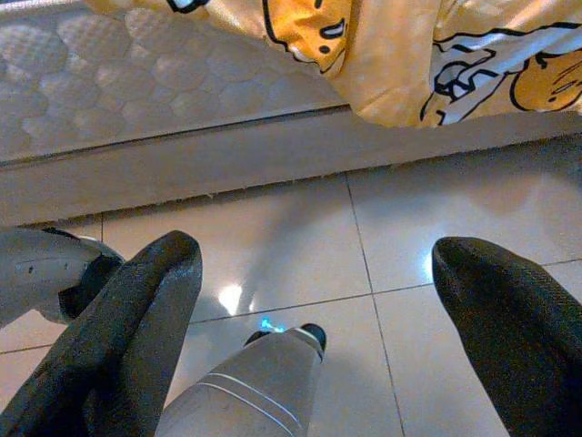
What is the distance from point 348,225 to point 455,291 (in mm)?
649

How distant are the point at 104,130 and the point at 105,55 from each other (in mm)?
149

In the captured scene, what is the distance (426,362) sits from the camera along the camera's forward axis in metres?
0.655

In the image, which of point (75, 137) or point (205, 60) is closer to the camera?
point (205, 60)

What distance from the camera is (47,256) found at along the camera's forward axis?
13.80 inches

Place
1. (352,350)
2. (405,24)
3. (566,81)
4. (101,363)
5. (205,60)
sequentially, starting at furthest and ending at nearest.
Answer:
(352,350), (566,81), (205,60), (405,24), (101,363)

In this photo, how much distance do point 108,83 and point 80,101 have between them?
55 millimetres

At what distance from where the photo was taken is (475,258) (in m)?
0.083

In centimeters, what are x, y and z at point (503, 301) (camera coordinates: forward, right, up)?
(7.3, 4.2, -1.7)

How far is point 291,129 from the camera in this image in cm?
58.2

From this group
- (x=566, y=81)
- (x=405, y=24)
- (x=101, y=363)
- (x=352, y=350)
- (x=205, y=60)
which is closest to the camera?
(x=101, y=363)

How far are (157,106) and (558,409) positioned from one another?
0.518 meters

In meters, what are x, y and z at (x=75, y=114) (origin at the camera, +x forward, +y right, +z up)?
(0.493, -0.282, 0.136)

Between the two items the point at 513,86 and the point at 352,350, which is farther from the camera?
the point at 352,350

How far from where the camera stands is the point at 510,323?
2.82 inches

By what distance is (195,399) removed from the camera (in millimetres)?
174

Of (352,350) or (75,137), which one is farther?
(352,350)

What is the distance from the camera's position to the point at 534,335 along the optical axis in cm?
6.5

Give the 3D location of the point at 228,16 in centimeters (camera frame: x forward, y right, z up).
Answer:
(35.7, -5.8, 19.2)

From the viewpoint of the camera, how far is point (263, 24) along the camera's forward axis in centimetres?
35.7

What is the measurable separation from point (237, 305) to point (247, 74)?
1.416 feet

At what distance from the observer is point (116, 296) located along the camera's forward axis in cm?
6.8

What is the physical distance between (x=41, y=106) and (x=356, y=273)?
56.2 cm
